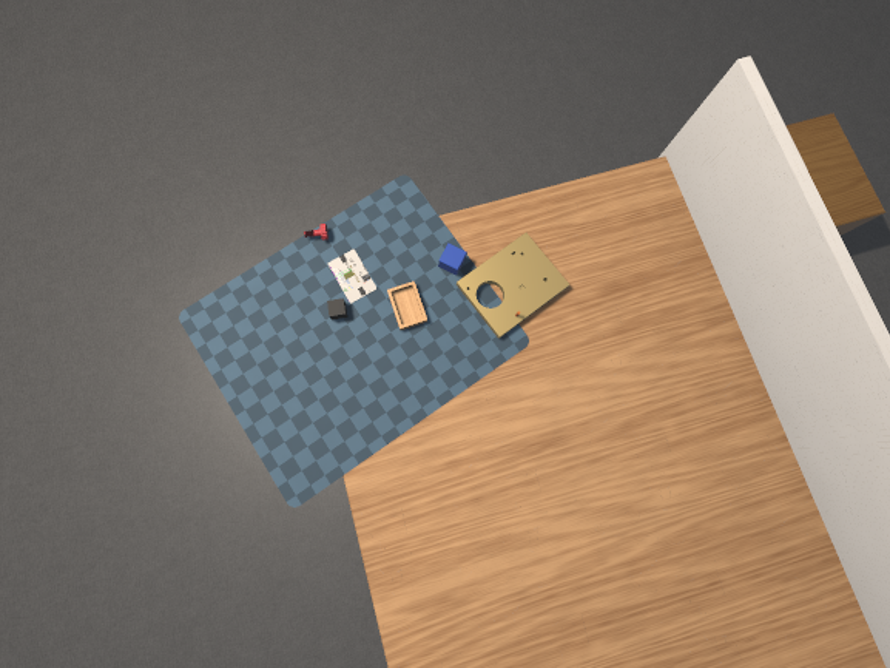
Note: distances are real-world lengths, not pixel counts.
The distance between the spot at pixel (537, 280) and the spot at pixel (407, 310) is 23.2cm.
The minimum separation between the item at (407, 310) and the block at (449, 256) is 5.2cm.
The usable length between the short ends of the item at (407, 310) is 6.2cm.
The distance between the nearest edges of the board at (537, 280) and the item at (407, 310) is 6.9cm.
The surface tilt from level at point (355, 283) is 0°.
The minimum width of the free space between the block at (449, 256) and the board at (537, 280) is 1.2cm.
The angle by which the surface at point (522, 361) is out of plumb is 89°.
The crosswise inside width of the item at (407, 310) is 4.0cm.
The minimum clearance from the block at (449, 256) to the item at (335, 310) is 17.5cm.
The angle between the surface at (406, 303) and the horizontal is 0°.
